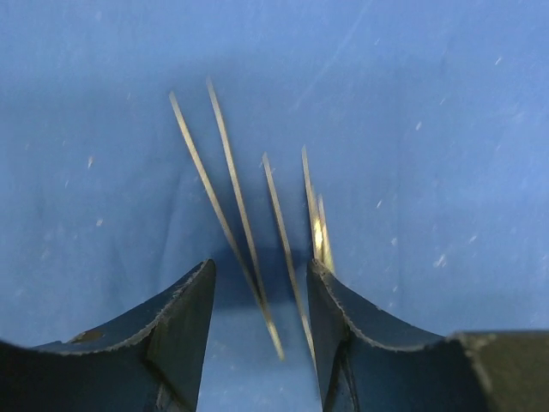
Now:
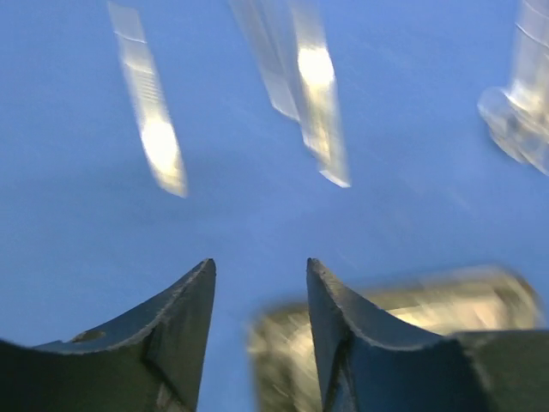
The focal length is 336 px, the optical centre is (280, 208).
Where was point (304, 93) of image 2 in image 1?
hidden
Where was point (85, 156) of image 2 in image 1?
out of view
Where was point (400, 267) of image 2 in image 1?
out of view
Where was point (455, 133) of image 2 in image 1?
hidden
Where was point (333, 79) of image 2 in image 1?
hidden
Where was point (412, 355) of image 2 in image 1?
on the gripper
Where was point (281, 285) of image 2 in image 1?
out of view
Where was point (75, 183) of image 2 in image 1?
out of view
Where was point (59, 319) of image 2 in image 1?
out of view
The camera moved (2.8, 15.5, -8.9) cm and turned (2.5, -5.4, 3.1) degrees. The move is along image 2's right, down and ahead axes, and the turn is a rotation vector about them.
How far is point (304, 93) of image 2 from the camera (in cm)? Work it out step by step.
Match in image 1: hidden, so can't triangulate
Estimated depth ≈ 24.9 cm
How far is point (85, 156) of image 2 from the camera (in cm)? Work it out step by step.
Match in image 1: out of view, so can't triangulate
Estimated depth ≈ 24.8 cm
